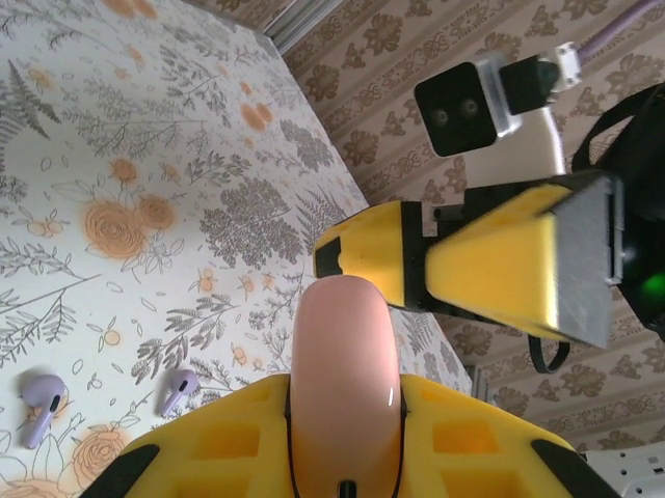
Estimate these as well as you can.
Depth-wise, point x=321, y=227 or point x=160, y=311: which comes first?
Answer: Point x=160, y=311
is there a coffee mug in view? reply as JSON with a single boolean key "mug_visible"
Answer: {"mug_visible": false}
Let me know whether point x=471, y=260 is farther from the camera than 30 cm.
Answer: No
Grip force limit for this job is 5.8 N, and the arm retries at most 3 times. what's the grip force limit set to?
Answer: 5.8 N
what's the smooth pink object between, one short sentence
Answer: The smooth pink object is between the yellow gripper fingers at the bottom of the view.
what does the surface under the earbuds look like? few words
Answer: white with a floral and leaf print
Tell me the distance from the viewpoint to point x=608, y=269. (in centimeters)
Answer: 14.1 cm
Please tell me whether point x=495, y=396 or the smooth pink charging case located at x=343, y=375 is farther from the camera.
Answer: Point x=495, y=396
